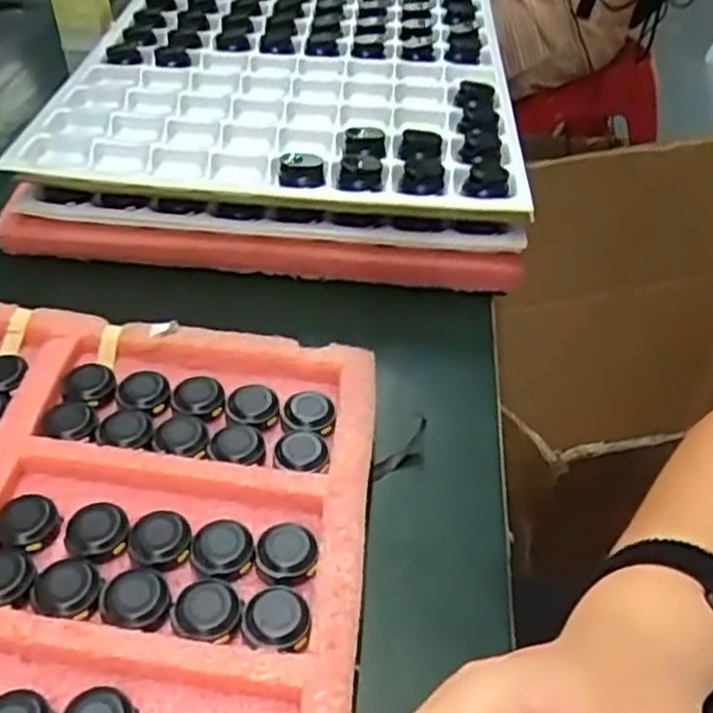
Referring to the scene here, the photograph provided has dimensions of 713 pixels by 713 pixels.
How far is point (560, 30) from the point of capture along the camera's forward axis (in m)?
1.346

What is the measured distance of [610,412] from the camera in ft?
3.737

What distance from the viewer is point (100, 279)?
560mm

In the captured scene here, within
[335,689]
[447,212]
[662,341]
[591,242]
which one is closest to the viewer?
[335,689]

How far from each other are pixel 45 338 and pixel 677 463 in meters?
0.355

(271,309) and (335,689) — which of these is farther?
(271,309)

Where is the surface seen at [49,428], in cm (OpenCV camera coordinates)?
(-16.5, 3.9, 40.6)

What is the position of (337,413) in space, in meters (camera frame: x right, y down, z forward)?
(-0.011, 0.031, 0.429)

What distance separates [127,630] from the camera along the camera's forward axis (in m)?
0.328

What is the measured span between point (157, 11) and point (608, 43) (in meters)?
0.909

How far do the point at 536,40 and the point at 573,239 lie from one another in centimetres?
55.4

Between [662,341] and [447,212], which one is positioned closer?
[447,212]

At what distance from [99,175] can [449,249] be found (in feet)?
0.797

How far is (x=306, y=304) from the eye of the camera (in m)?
0.553

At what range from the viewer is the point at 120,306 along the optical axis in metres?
0.568

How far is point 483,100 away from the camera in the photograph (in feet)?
1.993

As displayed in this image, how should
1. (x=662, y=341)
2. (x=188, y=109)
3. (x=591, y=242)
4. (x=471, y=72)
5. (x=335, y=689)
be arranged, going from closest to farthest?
1. (x=335, y=689)
2. (x=188, y=109)
3. (x=471, y=72)
4. (x=591, y=242)
5. (x=662, y=341)

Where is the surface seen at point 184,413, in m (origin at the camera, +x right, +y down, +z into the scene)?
(-0.095, 0.032, 0.423)

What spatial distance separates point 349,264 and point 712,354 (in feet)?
2.568

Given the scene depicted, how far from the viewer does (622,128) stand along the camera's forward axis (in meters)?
1.493

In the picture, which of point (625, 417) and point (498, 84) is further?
point (625, 417)

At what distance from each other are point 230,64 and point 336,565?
470 mm

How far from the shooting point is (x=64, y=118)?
0.563m
